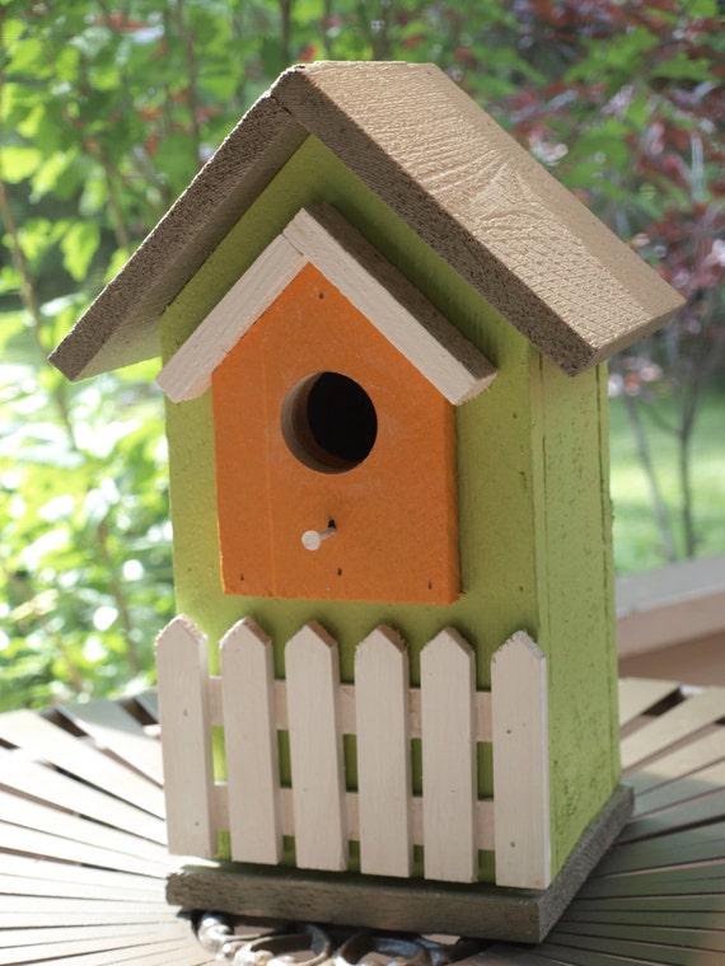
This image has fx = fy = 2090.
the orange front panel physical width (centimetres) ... 7.9
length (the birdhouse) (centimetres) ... 28.0
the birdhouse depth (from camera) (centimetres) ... 67.4
